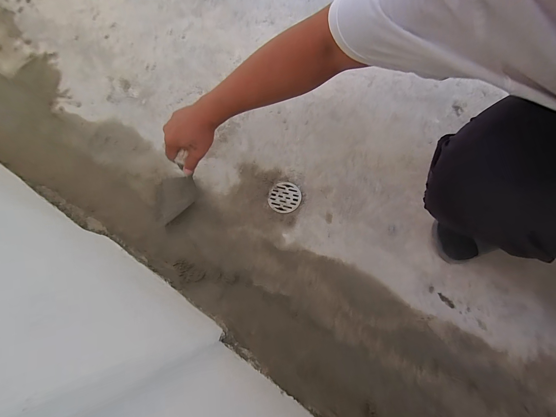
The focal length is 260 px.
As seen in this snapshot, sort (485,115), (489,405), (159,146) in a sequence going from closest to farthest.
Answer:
(485,115)
(489,405)
(159,146)

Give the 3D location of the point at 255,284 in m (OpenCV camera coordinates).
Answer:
(-0.046, 0.153, 0.518)

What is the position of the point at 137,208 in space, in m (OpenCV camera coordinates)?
(-0.322, 0.001, 0.587)

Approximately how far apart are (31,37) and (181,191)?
767mm

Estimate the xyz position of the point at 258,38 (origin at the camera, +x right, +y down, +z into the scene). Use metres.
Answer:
(-0.059, -0.512, 0.770)

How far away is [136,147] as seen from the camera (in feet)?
2.106

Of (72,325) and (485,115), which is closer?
(485,115)

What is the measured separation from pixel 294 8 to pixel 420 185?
0.700 metres

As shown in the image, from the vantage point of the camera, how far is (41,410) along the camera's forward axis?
0.383 metres

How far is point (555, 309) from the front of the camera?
0.472m

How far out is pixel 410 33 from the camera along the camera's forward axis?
246 mm

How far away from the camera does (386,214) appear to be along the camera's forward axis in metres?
0.553

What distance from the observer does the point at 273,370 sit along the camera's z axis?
452 millimetres

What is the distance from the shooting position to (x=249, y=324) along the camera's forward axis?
488mm

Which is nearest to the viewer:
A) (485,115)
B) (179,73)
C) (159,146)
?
(485,115)

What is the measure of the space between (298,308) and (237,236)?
19.1 cm

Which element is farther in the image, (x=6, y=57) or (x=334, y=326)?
(x=6, y=57)

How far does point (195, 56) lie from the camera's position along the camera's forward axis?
734mm

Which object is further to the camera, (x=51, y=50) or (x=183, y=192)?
(x=51, y=50)

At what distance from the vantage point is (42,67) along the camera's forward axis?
0.770 metres

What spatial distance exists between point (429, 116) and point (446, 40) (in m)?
0.469

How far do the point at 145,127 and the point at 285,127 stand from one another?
0.365m

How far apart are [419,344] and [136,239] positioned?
596 millimetres
